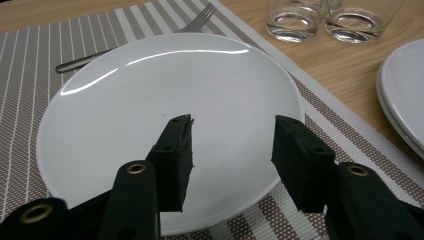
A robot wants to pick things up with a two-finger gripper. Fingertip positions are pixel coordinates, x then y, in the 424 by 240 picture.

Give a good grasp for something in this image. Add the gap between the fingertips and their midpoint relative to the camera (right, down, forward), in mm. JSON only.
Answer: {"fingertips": [[186, 18], [215, 30]], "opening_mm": 52, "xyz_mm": [-16, -127, 282]}

